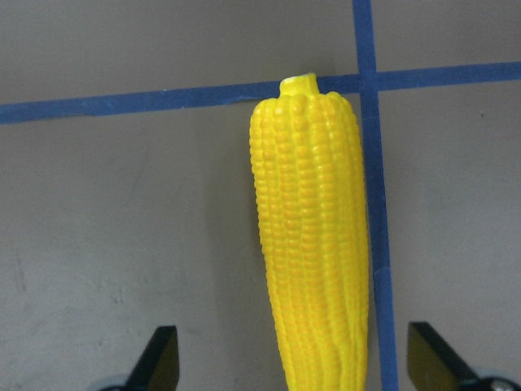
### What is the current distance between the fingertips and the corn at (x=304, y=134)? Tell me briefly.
The gap from the gripper tips to the corn at (x=304, y=134) is around 83 mm.

